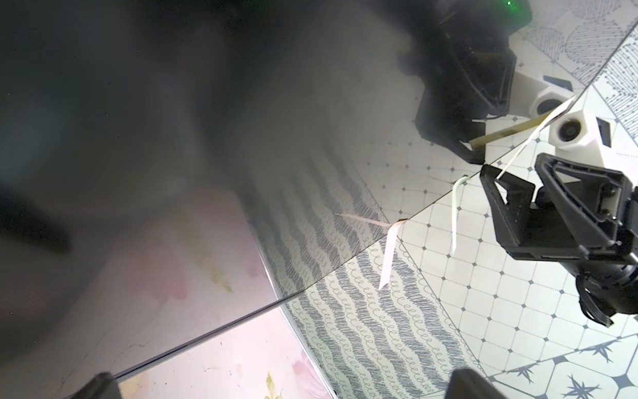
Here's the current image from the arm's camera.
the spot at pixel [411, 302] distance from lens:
65.8 centimetres
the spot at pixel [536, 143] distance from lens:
53.3 centimetres
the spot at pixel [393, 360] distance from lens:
69.7 centimetres
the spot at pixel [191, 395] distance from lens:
44.6 centimetres
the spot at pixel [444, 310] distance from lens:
63.7 centimetres
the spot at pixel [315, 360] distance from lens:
74.5 centimetres
